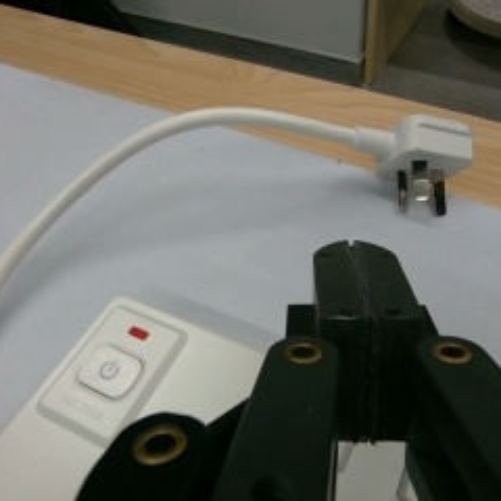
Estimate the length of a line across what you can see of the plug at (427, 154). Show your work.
Real size ~ 4.2 cm
Edges: (401, 209), (445, 119)
Apparent size = sqrt((445 - 401)**2 + (209 - 119)**2) = 100 px
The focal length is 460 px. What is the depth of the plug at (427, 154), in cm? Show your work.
Distance from the camera = focal length * real size / apparent size = 460 * 4.2 / 100 = 19.3 cm
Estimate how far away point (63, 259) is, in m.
0.195
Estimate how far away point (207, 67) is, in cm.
33.5
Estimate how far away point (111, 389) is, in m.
0.131
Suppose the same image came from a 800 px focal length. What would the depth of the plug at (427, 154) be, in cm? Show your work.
Distance from the camera = focal length * real size / apparent size = 800 * 4.2 / 100 = 33.6 cm
